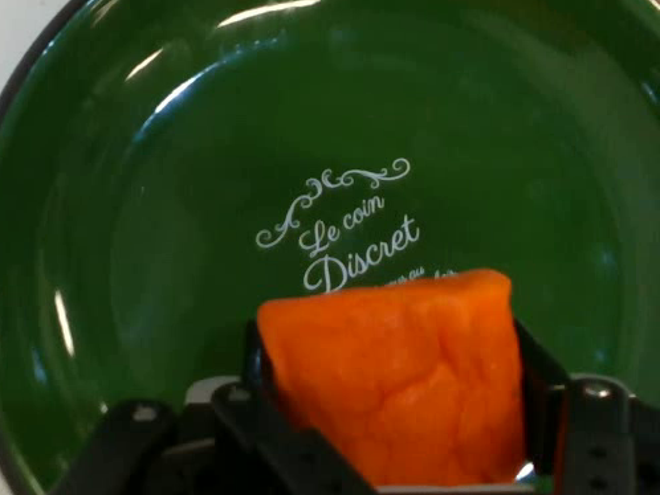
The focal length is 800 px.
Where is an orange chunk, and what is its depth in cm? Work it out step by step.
Position in the image: (395, 373)
Endpoints: (288, 406), (522, 371)
Apparent size = √((522 − 288)² + (406 − 371)²) = 237 px
Real size ≈ 4.6 cm
Distance from the camera = focal length × real size ÷ apparent size = 800 × 4.6 ÷ 237 = 15.5 cm
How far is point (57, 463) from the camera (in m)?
0.22
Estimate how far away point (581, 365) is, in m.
0.23
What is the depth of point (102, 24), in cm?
23.9
